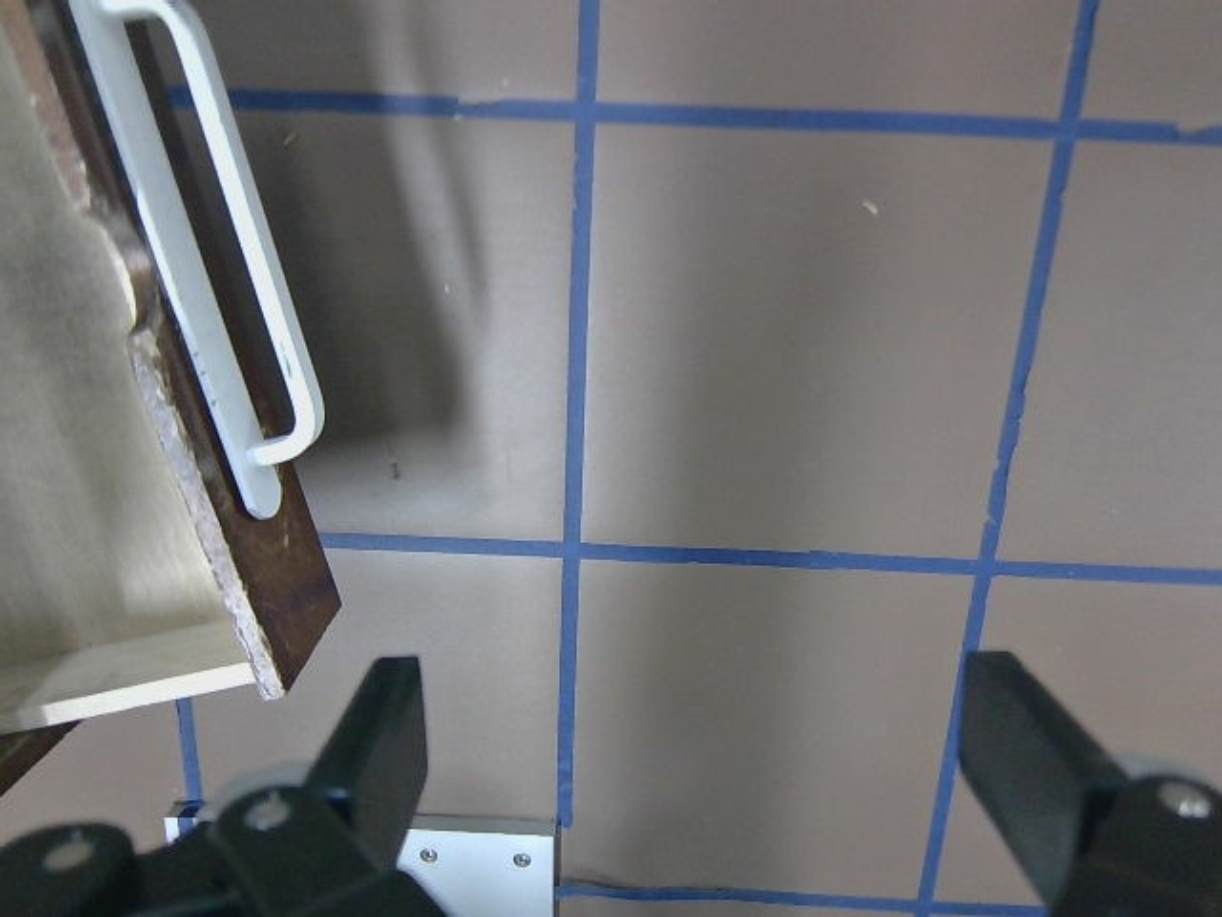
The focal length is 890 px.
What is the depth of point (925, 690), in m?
0.541
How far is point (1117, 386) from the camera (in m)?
0.483
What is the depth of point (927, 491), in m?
0.504
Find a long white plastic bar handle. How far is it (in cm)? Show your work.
Location: (252, 453)
Edges: (157, 263), (265, 227)
Size in pixels = sqrt((265 - 157)^2 + (263 - 227)^2) = 114 px
True size ≈ 3.9 cm
Distance from the camera = focal length * true size / size in pixels = 890 * 3.9 / 114 = 30.4 cm
